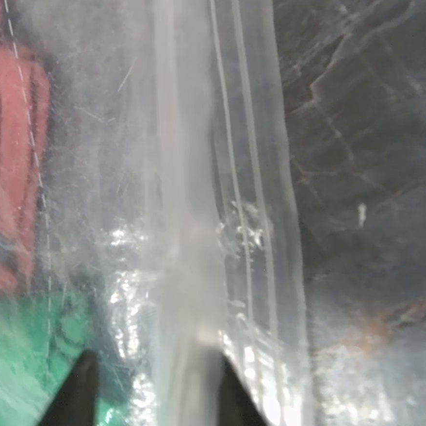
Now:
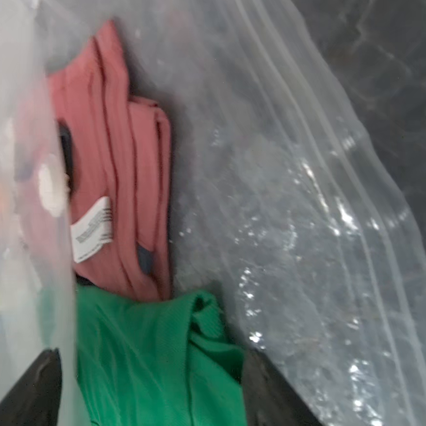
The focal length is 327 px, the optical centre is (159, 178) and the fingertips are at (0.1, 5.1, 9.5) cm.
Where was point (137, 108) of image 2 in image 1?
[8, 57]
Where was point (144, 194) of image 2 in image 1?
[9, 170]
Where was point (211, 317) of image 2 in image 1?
[79, 323]
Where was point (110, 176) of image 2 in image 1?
out of view
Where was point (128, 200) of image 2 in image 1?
out of view
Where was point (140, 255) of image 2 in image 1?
out of view
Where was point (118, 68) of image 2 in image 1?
out of view
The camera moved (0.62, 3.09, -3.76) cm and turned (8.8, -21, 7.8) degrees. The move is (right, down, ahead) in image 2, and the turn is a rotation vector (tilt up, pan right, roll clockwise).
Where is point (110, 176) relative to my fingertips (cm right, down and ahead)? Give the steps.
Match in image 1: out of view, so can't triangulate
Depth ≈ 25.9 cm
Right of the camera = (x - centre x) × depth / focal length = (110 - 159) × 25.9 / 327 = -3.9 cm
Down from the camera = (y - centre y) × depth / focal length = (176 - 178) × 25.9 / 327 = -0.2 cm
From the fingertips = (right, down, depth) - fingertips = (-3.9, -0.2, 25.9) - (0.1, 5.1, 9.5) = (-4.0, -5.3, 16.4) cm
Between the fingers? no
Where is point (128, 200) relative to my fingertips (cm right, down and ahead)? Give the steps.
Match in image 1: out of view, so can't triangulate
Depth ≈ 23.7 cm
Right of the camera = (x - centre x) × depth / focal length = (128 - 159) × 23.7 / 327 = -2.2 cm
Down from the camera = (y - centre y) × depth / focal length = (200 - 178) × 23.7 / 327 = 1.6 cm
From the fingertips = (right, down, depth) - fingertips = (-2.2, 1.6, 23.7) - (0.1, 5.1, 9.5) = (-2.3, -3.5, 14.2) cm
Between the fingers? no
